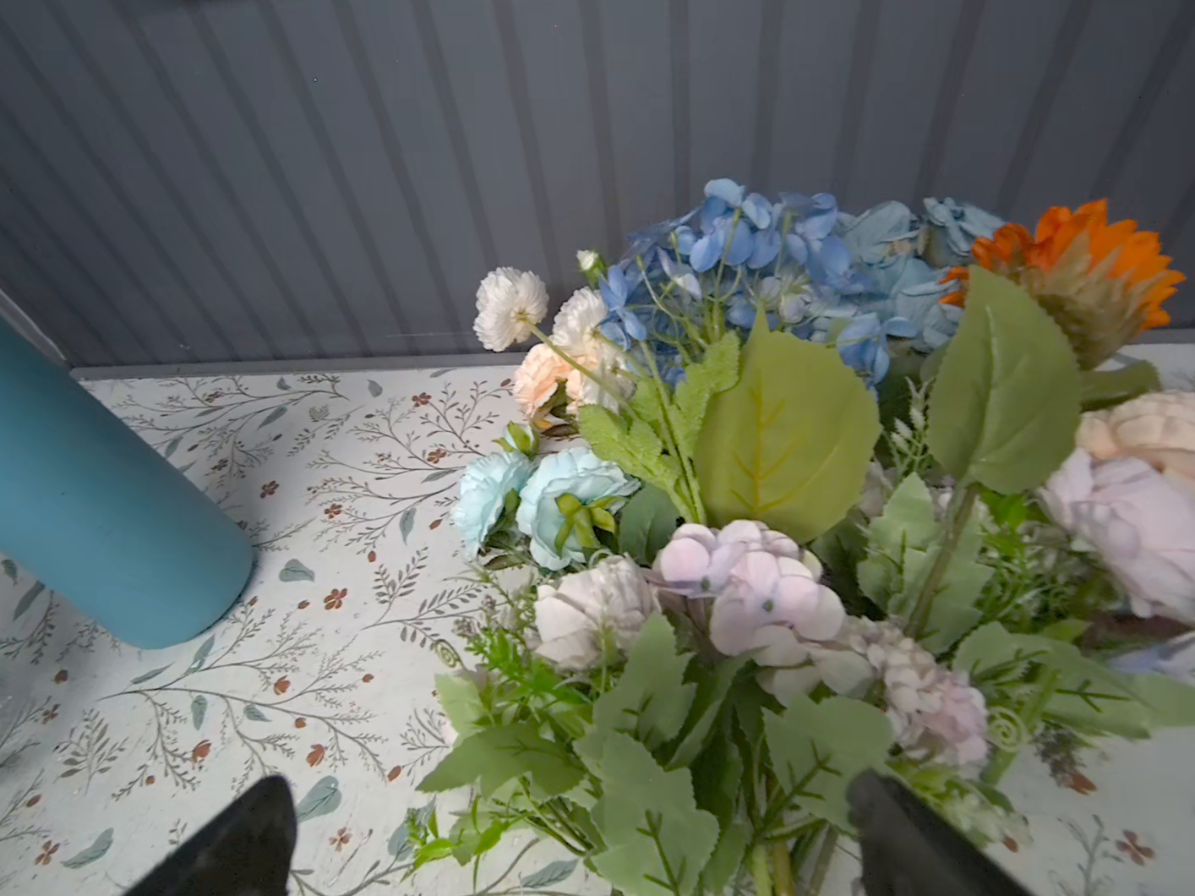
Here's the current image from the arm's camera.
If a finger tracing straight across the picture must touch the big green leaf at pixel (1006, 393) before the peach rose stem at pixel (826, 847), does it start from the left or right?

right

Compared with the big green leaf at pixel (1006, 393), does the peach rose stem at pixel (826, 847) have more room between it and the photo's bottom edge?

no

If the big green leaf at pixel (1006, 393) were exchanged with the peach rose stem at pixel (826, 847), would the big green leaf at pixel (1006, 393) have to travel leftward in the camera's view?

yes

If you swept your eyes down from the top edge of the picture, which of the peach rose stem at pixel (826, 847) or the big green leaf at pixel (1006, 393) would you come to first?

the big green leaf

